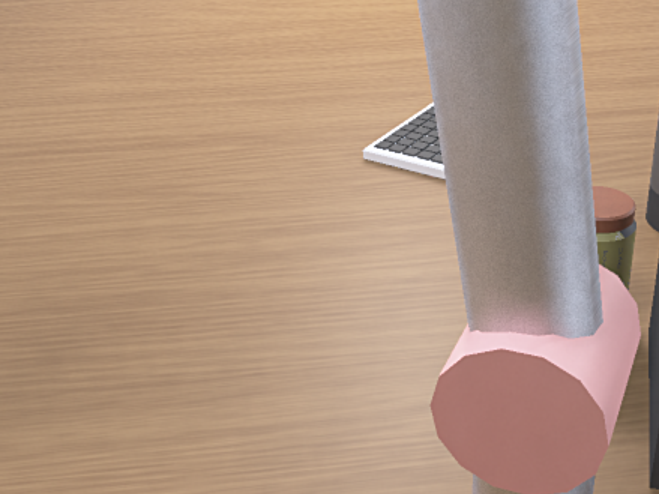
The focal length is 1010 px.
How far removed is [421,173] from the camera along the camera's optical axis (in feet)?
3.742

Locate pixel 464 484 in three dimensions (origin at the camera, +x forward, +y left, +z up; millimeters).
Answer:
(708, -96, -169)

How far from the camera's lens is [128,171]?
1179mm

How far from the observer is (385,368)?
83.1cm

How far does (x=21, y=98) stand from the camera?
1.389m

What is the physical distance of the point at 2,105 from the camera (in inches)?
53.87

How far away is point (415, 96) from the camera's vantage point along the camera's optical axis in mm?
1341

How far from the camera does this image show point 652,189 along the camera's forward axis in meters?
0.999

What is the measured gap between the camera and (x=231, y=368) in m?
0.843

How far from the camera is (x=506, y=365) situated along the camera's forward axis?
0.472 metres
